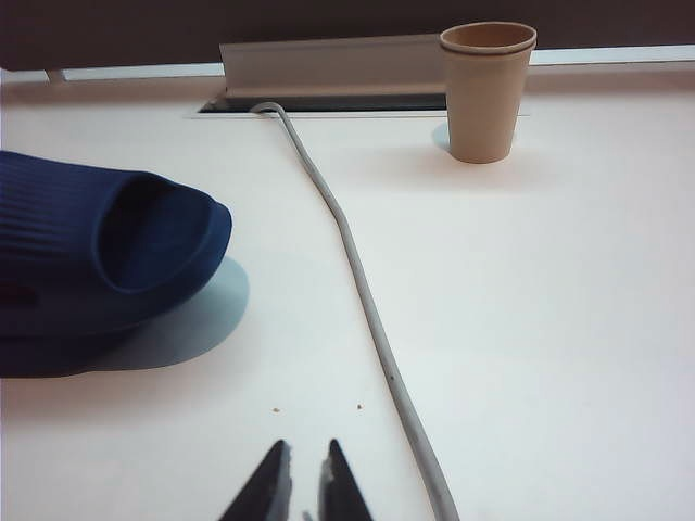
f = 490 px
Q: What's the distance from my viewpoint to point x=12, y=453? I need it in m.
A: 0.24 m
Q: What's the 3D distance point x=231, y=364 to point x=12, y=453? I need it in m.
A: 0.11 m
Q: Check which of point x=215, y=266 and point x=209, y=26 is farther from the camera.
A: point x=209, y=26
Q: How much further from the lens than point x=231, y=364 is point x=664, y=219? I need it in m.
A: 0.07 m
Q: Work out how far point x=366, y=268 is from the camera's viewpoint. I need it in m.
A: 0.33 m
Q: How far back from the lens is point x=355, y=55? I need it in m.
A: 0.61 m
